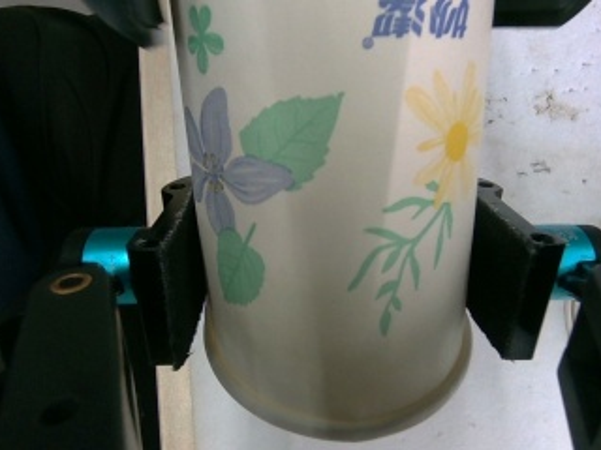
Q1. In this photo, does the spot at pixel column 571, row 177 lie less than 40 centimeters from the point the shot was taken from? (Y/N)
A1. Y

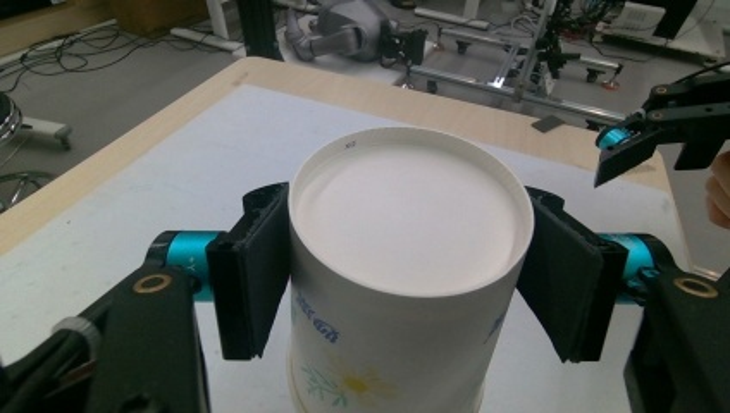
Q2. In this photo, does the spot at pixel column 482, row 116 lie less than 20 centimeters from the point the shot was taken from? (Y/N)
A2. N

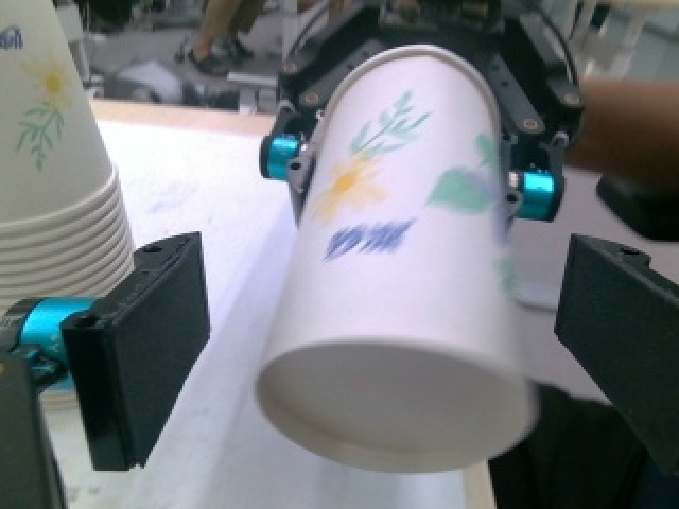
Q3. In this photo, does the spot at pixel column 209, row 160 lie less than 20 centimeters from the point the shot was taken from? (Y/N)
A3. N

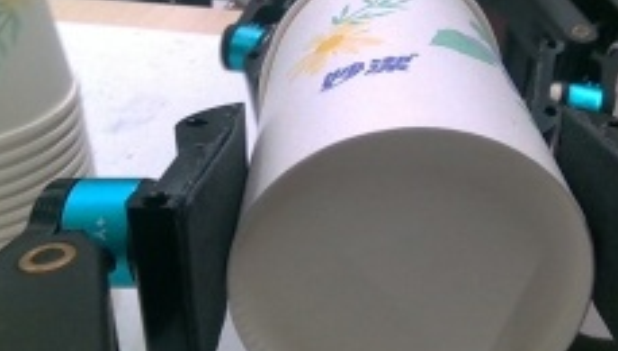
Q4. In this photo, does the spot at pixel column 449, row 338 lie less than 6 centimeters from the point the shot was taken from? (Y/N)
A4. N

